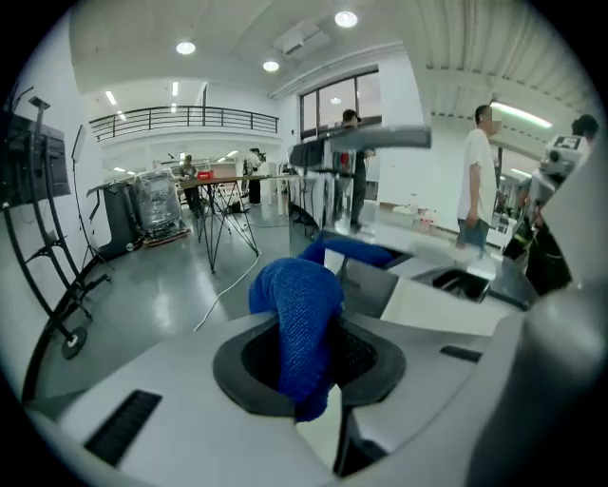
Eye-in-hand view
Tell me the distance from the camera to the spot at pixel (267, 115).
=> 5.21 metres.
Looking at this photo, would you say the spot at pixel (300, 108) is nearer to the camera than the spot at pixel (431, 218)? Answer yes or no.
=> No.
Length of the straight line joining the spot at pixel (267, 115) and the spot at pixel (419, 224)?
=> 7.30 metres.
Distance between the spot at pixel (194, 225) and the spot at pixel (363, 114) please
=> 5.84 metres.
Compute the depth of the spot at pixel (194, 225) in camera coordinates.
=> 2.28 metres.
